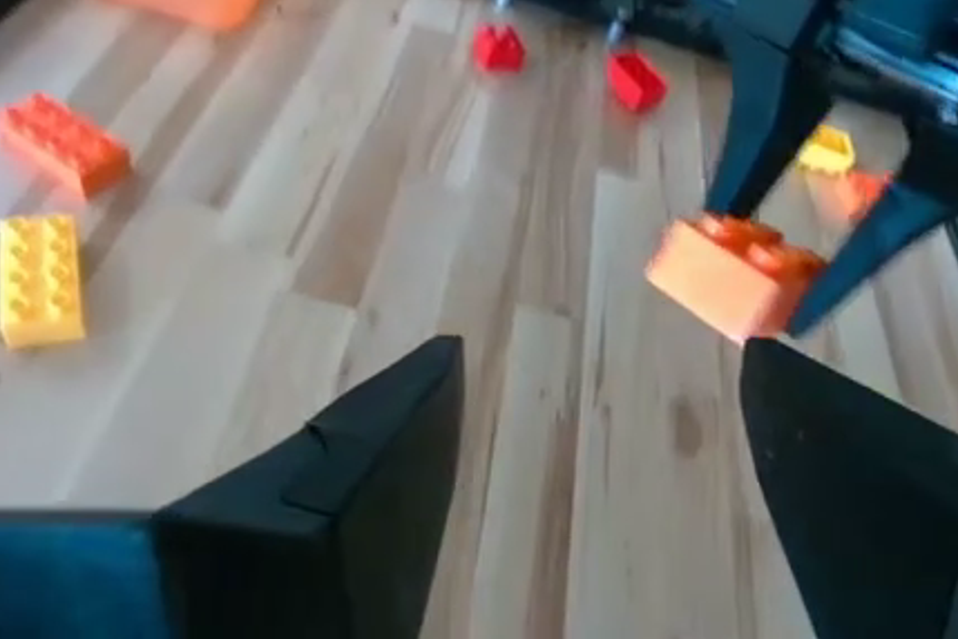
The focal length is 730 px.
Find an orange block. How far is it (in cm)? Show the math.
Position in the image: (50, 137)
Opposite edges: (9, 107), (118, 182)
Size in pixels = sqrt((118 - 9)**2 + (182 - 107)**2) = 132 px
Physical size ~ 7.1 cm
Depth = focal length * physical size / size in pixels = 730 * 7.1 / 132 = 39.3 cm
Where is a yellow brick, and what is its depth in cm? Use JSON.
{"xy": [41, 293], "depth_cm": 33.6}
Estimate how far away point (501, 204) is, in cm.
48.5
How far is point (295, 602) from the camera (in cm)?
5.1
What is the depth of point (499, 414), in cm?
38.4
